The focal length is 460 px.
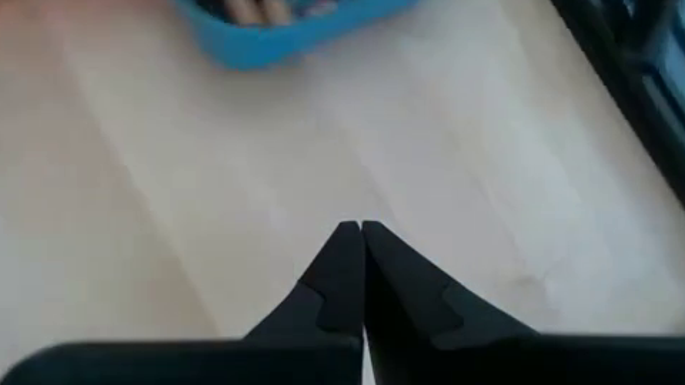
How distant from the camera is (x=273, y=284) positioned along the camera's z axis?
0.696ft

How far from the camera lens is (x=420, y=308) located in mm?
67

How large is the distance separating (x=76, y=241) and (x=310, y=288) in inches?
6.32

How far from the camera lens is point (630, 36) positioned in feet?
0.844

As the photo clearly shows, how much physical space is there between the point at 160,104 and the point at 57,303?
95 mm

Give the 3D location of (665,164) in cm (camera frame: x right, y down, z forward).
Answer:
(18.9, -1.7, 28.0)

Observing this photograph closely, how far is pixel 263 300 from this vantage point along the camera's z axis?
0.210 meters

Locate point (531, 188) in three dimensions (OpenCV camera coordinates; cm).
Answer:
(10.2, -0.2, 25.6)

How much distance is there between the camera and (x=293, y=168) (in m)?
0.221

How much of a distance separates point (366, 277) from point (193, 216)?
0.473ft

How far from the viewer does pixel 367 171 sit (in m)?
0.232

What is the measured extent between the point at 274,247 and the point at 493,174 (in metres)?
0.123

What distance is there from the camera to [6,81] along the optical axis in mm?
188

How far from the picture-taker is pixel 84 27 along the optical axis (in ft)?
0.654

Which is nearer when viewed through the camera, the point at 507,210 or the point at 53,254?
the point at 53,254

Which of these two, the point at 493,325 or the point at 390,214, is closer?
the point at 493,325

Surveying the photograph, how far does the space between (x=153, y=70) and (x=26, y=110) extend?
5.6 cm

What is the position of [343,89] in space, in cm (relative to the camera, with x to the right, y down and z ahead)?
(0.0, -5.3, 23.3)

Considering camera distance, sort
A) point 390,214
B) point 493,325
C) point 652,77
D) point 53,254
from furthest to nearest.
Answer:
point 652,77 > point 390,214 > point 53,254 > point 493,325

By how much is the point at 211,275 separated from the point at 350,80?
0.117 metres

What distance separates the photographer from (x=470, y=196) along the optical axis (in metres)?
0.246

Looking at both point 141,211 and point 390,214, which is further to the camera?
point 390,214

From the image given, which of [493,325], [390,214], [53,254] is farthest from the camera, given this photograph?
[390,214]
